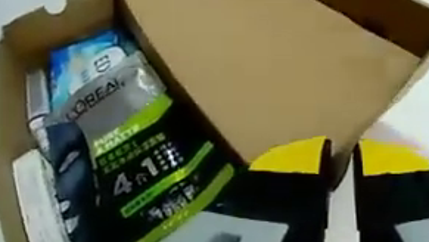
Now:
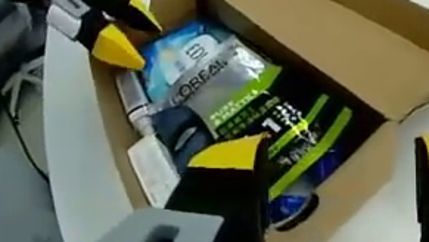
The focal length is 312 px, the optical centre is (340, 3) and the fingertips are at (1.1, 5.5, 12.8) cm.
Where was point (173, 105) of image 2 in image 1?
[66, 121]
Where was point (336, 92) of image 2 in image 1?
[219, 143]
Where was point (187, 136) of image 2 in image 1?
[71, 159]
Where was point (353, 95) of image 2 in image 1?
[235, 150]
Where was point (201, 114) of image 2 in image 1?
[87, 137]
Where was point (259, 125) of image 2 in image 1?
[138, 163]
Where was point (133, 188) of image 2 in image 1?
[7, 203]
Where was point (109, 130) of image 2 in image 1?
out of view
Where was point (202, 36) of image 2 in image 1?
[114, 47]
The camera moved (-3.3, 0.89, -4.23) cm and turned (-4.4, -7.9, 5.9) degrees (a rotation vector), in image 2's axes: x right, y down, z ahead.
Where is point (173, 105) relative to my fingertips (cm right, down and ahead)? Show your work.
Match in image 1: (66, 121)
Lens distortion: too large to triangulate
Estimated depth ≈ 23.4 cm
Right of the camera ≈ -14.6 cm
Down from the camera ≈ 8.9 cm
From the fingertips = (right, down, depth) - fingertips = (-14.6, 8.9, 23.4) - (1.1, 5.5, 12.8) = (-15.7, 3.4, 10.6) cm
Would closing now pinch that exact spot? no
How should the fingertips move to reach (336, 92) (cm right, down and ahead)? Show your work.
Match in image 1: (219, 143)
Lens distortion: too large to triangulate
Estimated depth ≈ 20.0 cm
Right of the camera = (x - centre x) * depth / focal length = (336 - 340) * 20.0 / 312 = -0.3 cm
Down from the camera = (y - centre y) * depth / focal length = (92 - 3) * 20.0 / 312 = 5.7 cm
From the fingertips = (right, down, depth) - fingertips = (-0.3, 5.7, 20.0) - (1.1, 5.5, 12.8) = (-1.4, 0.2, 7.2) cm
Would closing now pinch that exact spot? no
